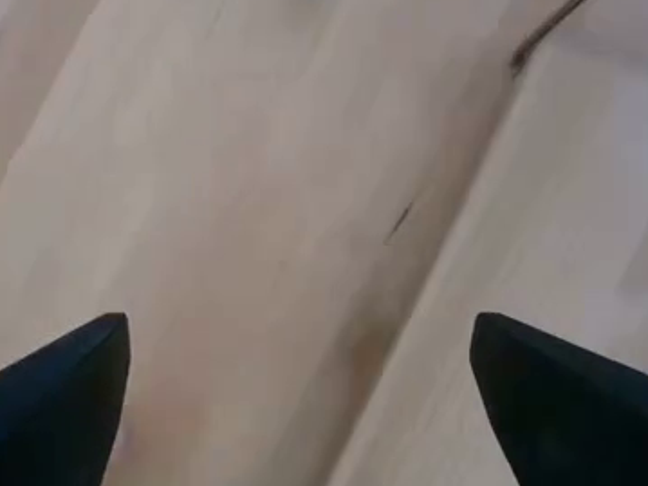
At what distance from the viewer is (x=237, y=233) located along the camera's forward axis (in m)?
0.370

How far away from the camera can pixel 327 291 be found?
374mm

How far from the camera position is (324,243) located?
1.230 ft

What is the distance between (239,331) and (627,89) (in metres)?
0.262

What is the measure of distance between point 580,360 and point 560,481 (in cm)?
1.7

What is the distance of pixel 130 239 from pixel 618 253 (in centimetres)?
28.4

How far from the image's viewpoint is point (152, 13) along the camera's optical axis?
372mm

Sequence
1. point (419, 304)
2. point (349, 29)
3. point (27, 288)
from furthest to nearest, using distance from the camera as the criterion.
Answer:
point (349, 29), point (27, 288), point (419, 304)

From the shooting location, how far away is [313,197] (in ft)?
1.232

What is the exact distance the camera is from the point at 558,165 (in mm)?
342

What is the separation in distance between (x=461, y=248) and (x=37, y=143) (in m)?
0.272

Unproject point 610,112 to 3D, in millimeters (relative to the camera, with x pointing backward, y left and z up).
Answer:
(-345, -156, 72)

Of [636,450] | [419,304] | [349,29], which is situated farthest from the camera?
[349,29]

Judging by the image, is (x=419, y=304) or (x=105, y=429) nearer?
(x=105, y=429)

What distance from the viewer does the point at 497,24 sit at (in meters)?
0.391

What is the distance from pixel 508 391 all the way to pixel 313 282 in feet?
0.913

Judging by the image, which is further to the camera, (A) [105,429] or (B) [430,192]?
(B) [430,192]

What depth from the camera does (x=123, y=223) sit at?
0.364 meters

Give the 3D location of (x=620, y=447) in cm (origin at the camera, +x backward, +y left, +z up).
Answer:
(-7.5, -3.5, -2.4)

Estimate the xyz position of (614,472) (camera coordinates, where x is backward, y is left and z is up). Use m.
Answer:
(-0.076, -0.035, -0.028)

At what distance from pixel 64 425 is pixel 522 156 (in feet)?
1.020

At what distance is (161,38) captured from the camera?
1.218ft

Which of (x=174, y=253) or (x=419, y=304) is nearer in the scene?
(x=419, y=304)
